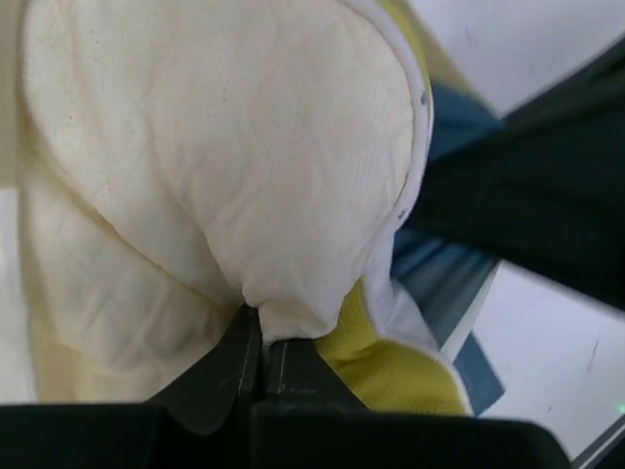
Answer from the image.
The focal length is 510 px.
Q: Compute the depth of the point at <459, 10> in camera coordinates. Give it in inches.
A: 12.2 in
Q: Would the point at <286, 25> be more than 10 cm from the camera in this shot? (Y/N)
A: Y
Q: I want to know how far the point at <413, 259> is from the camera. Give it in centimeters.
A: 15.6 cm
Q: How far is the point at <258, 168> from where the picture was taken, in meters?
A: 0.123 m
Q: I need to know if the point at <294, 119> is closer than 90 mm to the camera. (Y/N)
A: N
